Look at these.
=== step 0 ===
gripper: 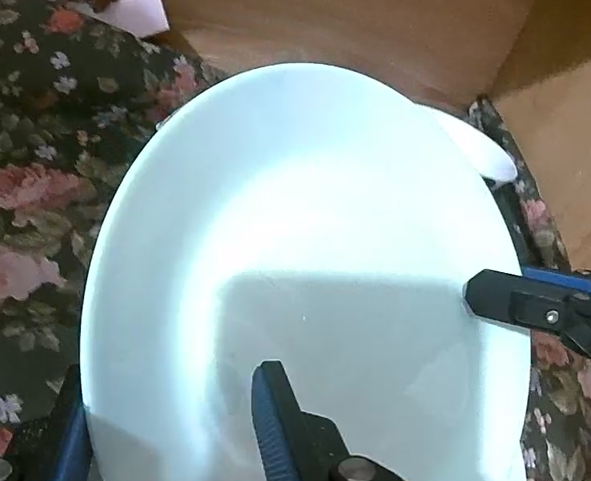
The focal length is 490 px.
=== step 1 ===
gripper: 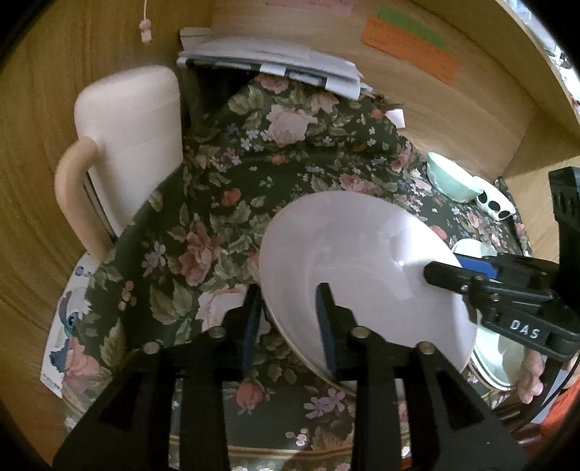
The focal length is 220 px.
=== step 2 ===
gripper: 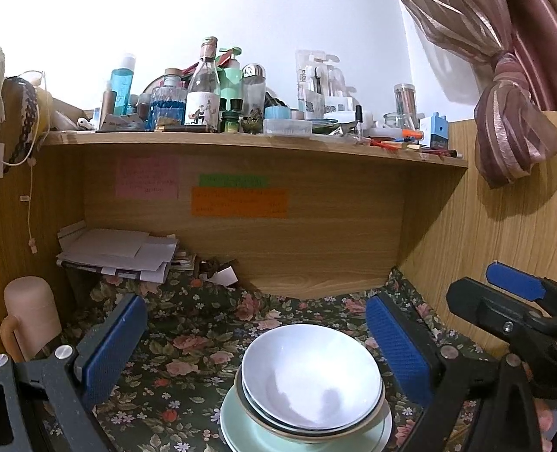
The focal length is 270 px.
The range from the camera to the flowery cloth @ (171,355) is 357 millimetres.
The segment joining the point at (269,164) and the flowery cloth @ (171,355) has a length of 413 millimetres.
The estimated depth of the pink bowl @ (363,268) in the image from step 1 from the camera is 153 millimetres.
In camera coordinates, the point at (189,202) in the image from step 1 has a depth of 168 millimetres.
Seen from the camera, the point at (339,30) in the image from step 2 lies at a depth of 526 millimetres.
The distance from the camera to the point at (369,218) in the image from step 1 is 156 millimetres.
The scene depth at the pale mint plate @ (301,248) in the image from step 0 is 154 millimetres.
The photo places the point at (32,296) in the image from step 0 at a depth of 213 millimetres.
